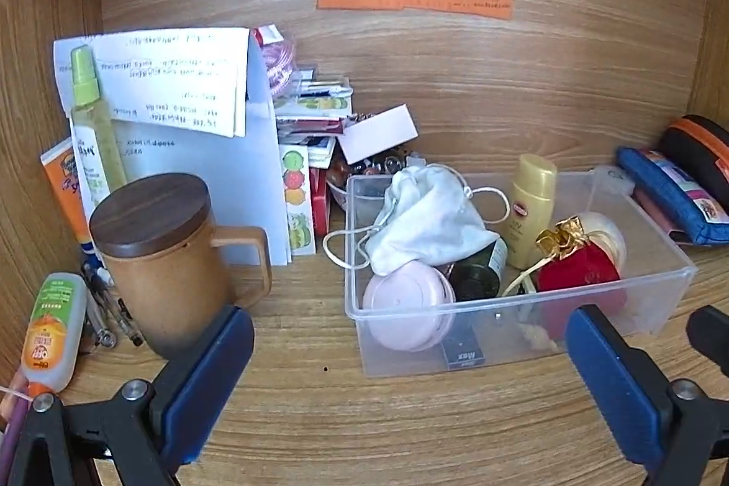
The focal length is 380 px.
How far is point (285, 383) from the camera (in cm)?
23.0
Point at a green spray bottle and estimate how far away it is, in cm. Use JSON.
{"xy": [91, 122], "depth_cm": 20.9}
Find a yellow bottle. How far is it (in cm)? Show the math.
Location: (532, 202)
Opposite edges: (513, 209), (551, 216)
Size in pixels = sqrt((551 - 513)^2 + (216 - 209)^2) = 39 px
Actual size: about 3.3 cm
Depth = focal length * actual size / size in pixels = 380 * 3.3 / 39 = 32.2 cm
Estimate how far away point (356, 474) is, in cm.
17.9
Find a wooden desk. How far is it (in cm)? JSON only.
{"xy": [411, 451], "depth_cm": 19.5}
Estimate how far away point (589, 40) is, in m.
0.40
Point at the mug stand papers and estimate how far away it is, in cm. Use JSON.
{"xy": [181, 91], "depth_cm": 21.4}
